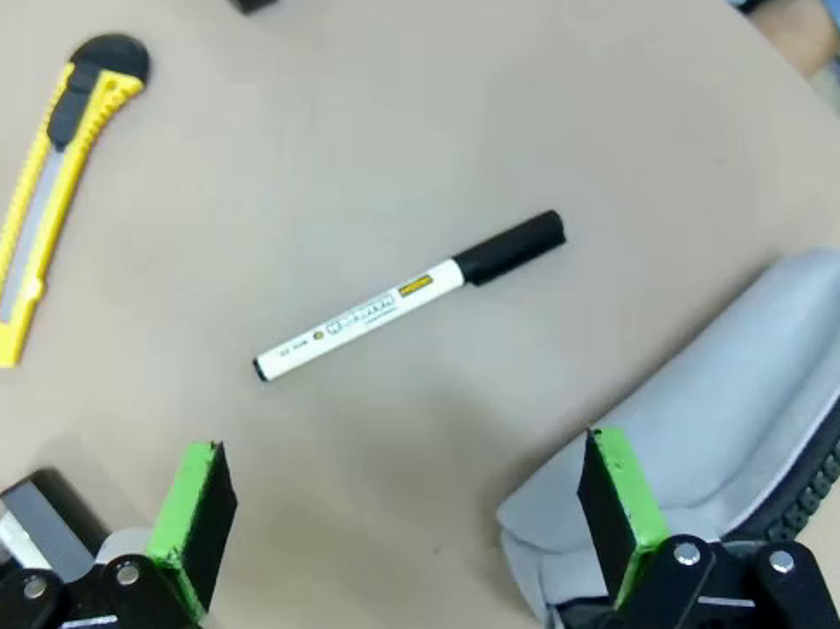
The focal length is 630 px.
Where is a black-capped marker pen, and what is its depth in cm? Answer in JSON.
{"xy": [531, 239], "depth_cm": 25.3}
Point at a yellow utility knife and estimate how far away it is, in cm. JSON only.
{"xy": [104, 71], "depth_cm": 23.5}
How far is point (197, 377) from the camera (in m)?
0.24
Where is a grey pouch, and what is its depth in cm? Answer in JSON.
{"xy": [745, 425], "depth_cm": 20.6}
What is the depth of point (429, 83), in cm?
26.4
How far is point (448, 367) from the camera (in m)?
0.25
